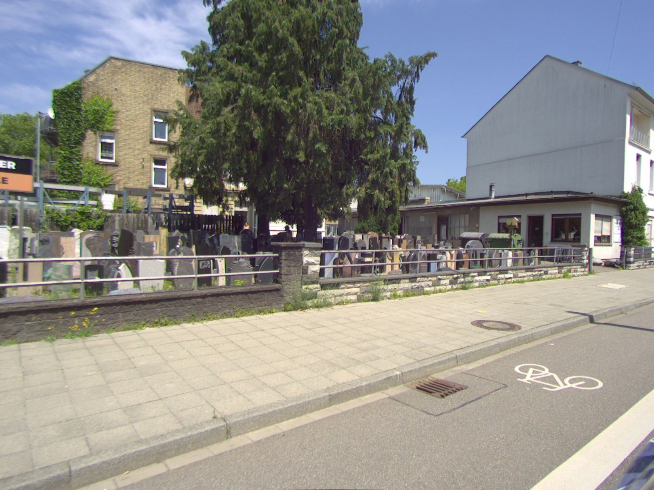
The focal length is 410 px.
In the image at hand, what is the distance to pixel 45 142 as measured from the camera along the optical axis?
30174 mm

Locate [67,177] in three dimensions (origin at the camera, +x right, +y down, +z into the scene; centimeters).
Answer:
(-1614, -402, 2559)

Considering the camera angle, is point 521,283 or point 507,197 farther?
point 507,197

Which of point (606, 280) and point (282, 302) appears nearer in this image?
point (282, 302)

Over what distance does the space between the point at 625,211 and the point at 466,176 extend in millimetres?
13473

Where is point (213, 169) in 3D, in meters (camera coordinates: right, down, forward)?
(-3.98, -2.55, 14.31)

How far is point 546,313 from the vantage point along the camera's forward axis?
24.8 ft

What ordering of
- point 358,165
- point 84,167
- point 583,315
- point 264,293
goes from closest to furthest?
point 264,293
point 583,315
point 358,165
point 84,167

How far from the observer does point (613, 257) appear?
885 inches

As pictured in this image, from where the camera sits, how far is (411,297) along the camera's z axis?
876 cm

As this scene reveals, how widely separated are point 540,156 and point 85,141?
101 ft

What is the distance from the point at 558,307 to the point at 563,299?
4.18 ft

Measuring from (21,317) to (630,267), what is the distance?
74.9 ft

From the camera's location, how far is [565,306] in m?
8.32

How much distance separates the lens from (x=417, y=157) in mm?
13165

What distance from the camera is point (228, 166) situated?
458 inches

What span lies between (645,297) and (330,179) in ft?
29.2

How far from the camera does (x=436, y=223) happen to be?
3074 cm

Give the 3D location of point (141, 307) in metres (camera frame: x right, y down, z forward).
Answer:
(-2.53, 0.82, 5.61)

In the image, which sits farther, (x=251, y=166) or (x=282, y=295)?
(x=251, y=166)

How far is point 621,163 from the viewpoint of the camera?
23709 mm

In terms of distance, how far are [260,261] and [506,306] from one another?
5.14 m

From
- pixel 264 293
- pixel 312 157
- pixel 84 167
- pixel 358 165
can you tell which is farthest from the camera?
pixel 84 167
